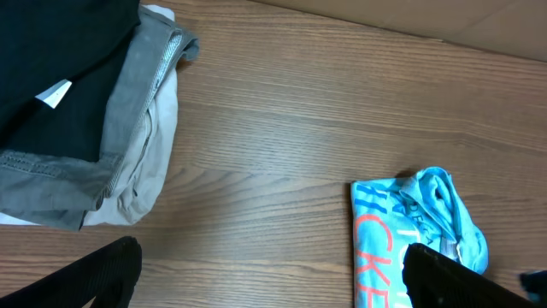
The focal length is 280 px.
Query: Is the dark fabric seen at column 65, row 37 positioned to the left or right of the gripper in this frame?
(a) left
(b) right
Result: (a)
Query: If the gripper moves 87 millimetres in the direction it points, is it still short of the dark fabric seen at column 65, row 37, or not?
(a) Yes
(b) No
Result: (a)
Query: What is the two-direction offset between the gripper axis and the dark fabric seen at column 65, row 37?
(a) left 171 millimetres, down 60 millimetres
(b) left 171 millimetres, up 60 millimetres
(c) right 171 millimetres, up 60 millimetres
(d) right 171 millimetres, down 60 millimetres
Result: (b)
